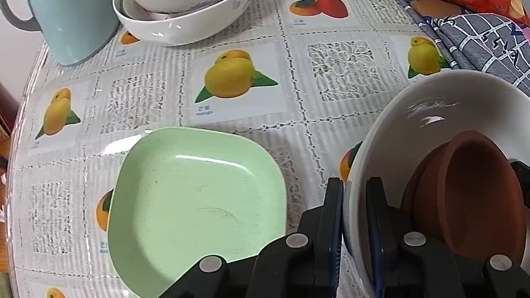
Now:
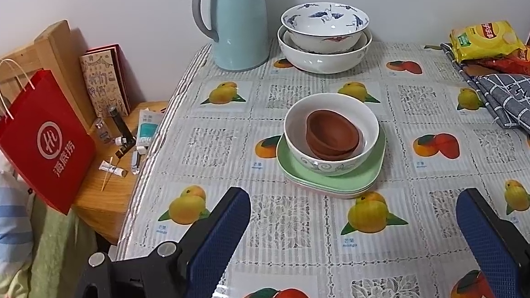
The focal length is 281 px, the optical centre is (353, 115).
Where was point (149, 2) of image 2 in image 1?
out of view
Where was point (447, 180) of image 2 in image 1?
hidden
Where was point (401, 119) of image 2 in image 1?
[316, 113]
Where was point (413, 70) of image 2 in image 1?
[334, 12]
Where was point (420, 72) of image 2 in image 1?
[345, 14]
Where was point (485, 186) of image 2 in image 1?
hidden
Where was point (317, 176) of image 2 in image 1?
hidden
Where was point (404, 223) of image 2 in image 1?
out of view
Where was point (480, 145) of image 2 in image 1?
hidden
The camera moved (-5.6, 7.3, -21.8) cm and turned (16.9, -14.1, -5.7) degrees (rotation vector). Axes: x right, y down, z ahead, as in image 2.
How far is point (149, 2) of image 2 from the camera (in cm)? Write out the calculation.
Same point in image 1: out of view, so can't triangulate
Estimated depth ≈ 52.1 cm
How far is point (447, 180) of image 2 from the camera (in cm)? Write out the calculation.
Same point in image 1: hidden, so can't triangulate
Estimated depth ≈ 39.7 cm
